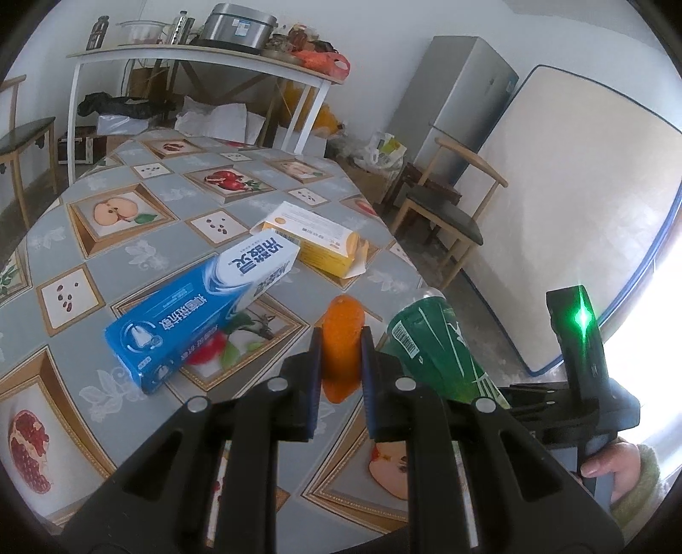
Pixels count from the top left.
Question: Estimate depth: the bench at (x=128, y=272).
a) 19.1 cm
b) 9.7 cm
Answer: a)

Question: Of the two, point (x=186, y=321) and point (x=426, y=194), which one is farther back?
a) point (x=186, y=321)
b) point (x=426, y=194)
Answer: b)

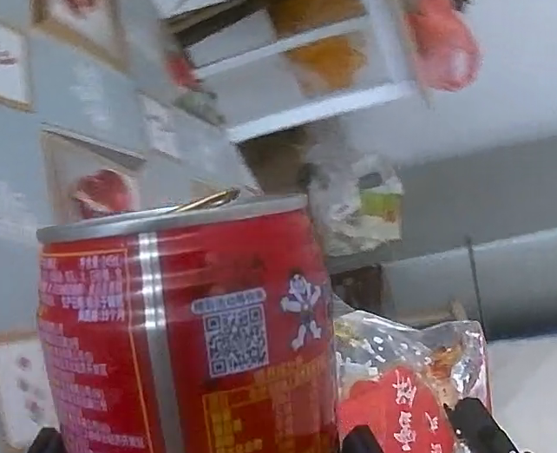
Question: Estimate depth: the red drink can at (x=192, y=396).
a) 3.9 cm
b) 8.6 cm
Answer: b)

Question: Of the two, point (x=384, y=137) and point (x=79, y=167), which one is farther back?
a) point (x=79, y=167)
b) point (x=384, y=137)
Answer: b)

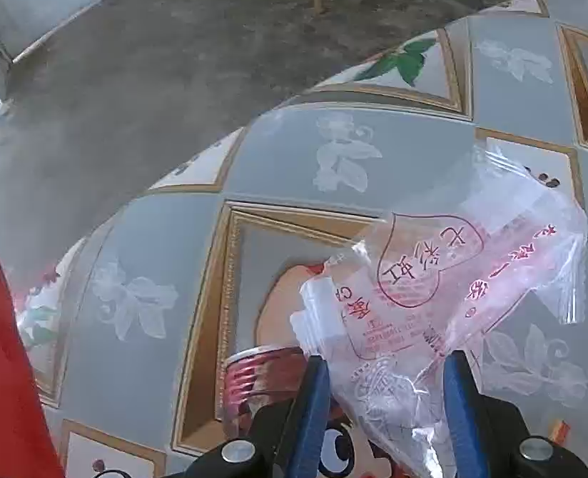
Question: Estimate depth: point (x=79, y=471).
a) 3.9 cm
b) 6.7 cm
c) 19.3 cm
d) 11.3 cm
Answer: c)

Question: Of the two, point (x=111, y=236) and point (x=444, y=318), which one is farther back?
a) point (x=444, y=318)
b) point (x=111, y=236)
Answer: b)

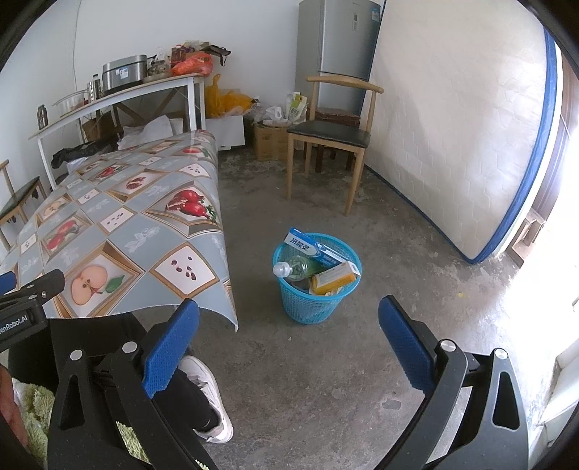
Question: Estimate depth: the concrete floor at (x=326, y=380).
a) 55.4 cm
b) 89.6 cm
c) 21.1 cm
d) 34.2 cm
Answer: a)

Question: Of the two, the blue plastic basket at (x=311, y=307) and the white mattress at (x=452, y=137), which one is farther back?
a) the white mattress
b) the blue plastic basket
Answer: a)

